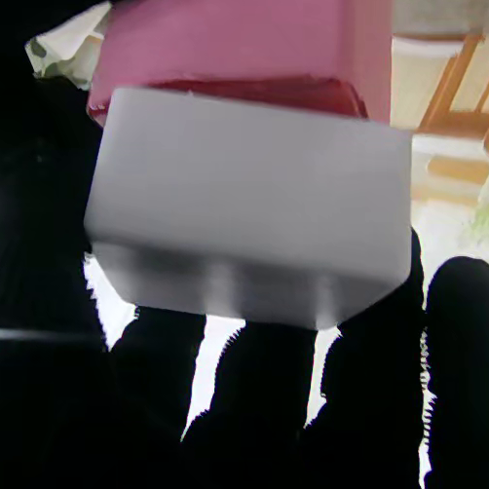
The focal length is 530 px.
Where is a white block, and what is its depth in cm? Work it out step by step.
Location: (246, 218)
Opposite edges: (92, 189), (410, 234)
Span in pixels = sqrt((410 - 92)^2 + (234 - 189)^2) = 321 px
Real span ≈ 5.4 cm
Depth = focal length * real span / span in pixels = 530 * 5.4 / 321 = 8.9 cm
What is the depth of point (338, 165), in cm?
9.3
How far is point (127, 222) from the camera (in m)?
0.089
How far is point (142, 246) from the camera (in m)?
0.089
